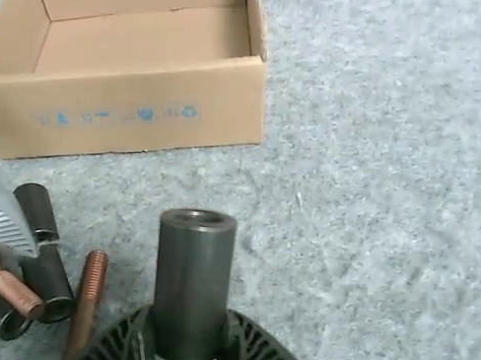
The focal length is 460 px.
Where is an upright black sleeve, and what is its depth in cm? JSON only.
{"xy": [194, 280], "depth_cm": 10.7}
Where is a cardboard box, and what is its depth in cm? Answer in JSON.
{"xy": [117, 82], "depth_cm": 21.3}
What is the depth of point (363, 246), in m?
0.21
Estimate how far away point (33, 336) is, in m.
0.20
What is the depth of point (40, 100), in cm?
22.1
